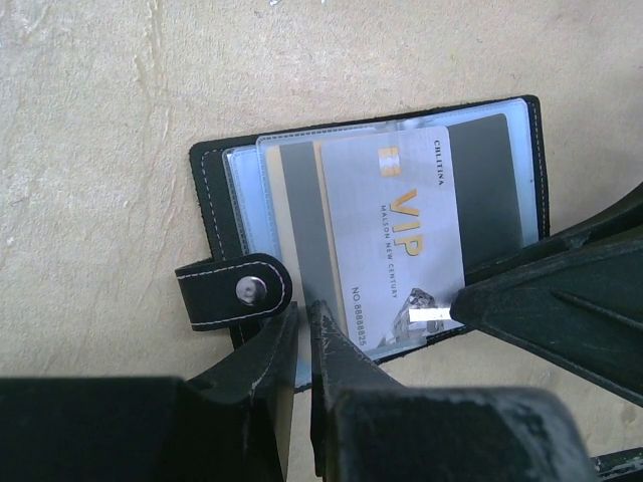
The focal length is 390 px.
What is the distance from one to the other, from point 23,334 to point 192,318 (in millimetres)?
57

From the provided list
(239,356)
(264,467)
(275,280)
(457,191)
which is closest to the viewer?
(264,467)

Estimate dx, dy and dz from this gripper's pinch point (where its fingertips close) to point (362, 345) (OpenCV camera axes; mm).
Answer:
(23, 17, 12)

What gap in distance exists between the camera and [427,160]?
15.9 cm

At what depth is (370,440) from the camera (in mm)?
31

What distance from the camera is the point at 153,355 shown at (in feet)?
0.469

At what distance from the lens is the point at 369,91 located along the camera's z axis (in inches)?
6.35

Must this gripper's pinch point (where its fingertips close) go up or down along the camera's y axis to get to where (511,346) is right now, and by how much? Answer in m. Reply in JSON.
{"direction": "down", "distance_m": 0.028}

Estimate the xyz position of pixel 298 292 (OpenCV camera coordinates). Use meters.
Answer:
(-0.011, 0.018, 0.149)

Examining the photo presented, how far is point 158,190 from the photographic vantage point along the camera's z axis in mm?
138

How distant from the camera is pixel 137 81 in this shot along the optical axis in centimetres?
13.3

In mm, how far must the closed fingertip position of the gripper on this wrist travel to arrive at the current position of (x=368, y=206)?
47

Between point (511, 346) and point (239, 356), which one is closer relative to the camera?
point (239, 356)

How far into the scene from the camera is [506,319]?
144 mm

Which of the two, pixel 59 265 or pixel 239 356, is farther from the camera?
pixel 59 265

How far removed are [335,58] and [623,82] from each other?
6.56 inches

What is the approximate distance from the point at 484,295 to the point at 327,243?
2.46 inches

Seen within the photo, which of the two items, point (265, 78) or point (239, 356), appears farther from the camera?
point (265, 78)

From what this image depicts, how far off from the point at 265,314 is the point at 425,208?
0.261 ft

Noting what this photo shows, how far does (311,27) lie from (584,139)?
0.503ft

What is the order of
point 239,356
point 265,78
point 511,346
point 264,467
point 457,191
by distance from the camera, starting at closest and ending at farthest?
point 264,467 < point 239,356 < point 265,78 < point 457,191 < point 511,346

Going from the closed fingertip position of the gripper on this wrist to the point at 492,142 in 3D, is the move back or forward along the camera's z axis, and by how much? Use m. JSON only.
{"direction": "forward", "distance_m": 0.023}

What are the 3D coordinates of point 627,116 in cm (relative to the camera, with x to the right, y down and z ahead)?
(16.5, -7.0, 21.2)

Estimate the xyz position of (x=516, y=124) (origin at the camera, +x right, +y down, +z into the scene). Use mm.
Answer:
(86, -54, 175)

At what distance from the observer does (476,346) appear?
192 mm

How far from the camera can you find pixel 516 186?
178 mm

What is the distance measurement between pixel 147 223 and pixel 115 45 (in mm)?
60
